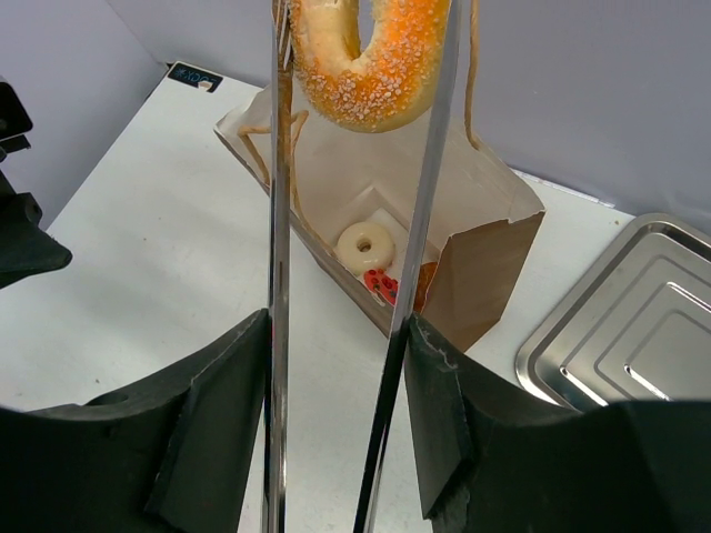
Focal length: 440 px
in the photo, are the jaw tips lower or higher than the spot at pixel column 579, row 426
In the photo, the jaw tips appear higher than the spot at pixel column 579, row 426.
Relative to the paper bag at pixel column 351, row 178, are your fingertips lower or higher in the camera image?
The fingertips are lower in the camera image.
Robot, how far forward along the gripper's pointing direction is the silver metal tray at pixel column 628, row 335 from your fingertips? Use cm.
Around 15.8 centimeters to go.
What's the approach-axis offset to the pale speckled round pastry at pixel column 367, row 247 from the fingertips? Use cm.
I'd say 28.4 centimeters.
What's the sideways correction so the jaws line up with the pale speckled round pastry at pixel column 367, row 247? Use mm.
Looks like 18 millimeters right.
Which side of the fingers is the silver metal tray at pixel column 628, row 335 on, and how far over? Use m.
Estimate: 0.295 meters right.
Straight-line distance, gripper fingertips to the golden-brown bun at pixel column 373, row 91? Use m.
Something like 0.081 meters.
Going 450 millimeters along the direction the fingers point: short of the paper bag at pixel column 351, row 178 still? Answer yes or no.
No
